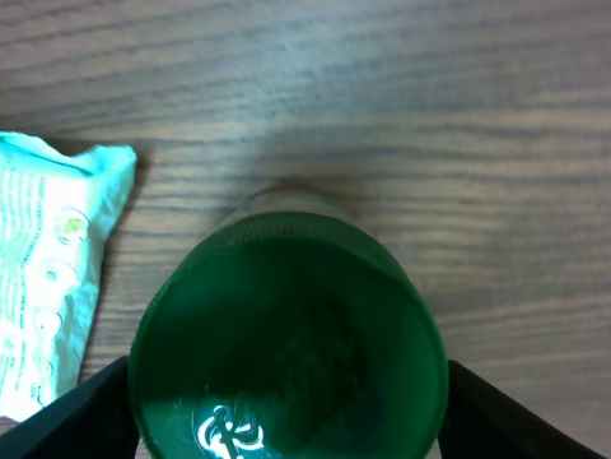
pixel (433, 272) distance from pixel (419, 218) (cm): 2
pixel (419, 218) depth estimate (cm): 16
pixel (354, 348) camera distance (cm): 8
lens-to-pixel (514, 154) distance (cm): 16
